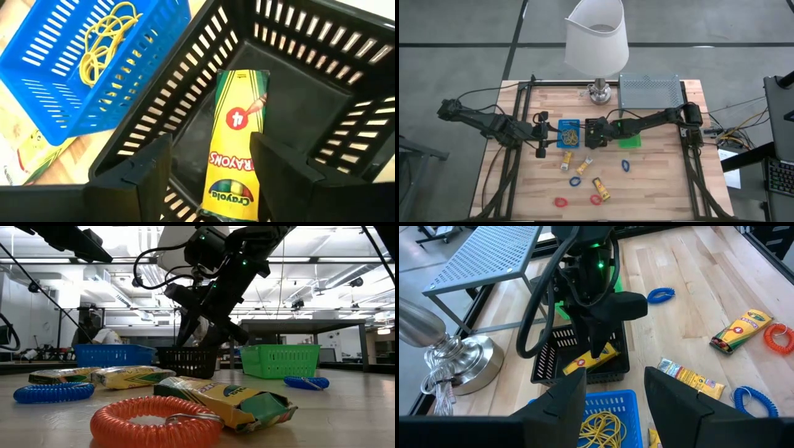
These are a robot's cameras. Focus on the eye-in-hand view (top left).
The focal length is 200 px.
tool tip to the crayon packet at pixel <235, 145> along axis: 17 mm.
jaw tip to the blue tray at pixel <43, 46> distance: 187 mm.
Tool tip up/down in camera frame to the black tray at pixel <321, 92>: Up.
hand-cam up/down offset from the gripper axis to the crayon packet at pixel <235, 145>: Down: 11 mm.
